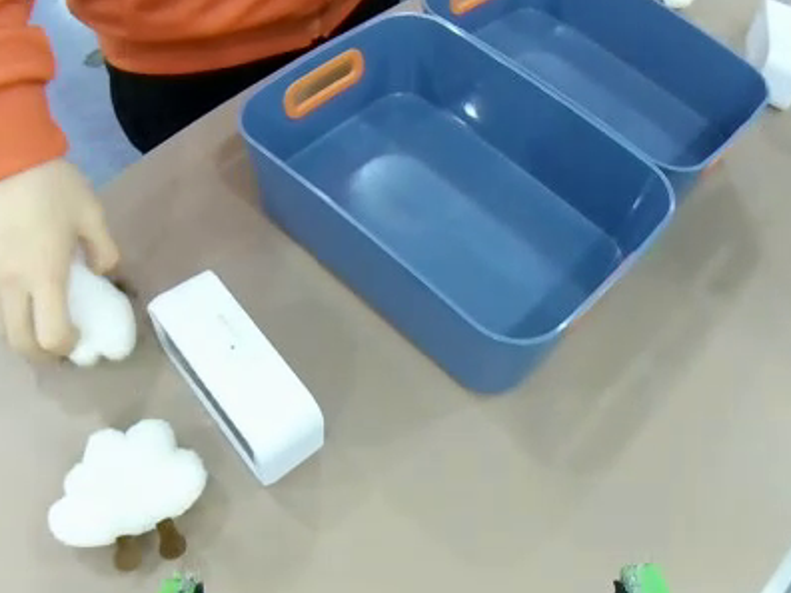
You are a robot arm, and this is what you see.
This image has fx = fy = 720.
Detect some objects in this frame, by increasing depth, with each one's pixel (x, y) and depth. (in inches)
white rectangular box: [266, 412], 16.5 in
blue plastic bin: [476, 210], 22.3 in

